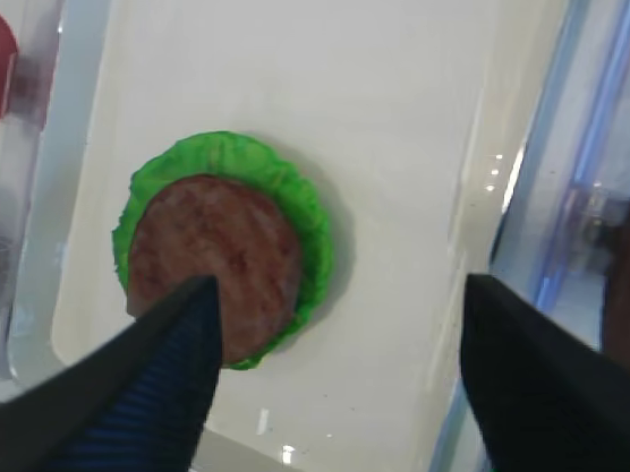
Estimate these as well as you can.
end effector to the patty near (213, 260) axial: 12.6 cm
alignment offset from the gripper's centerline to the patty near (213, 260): left by 5.9 cm; down by 5.5 cm
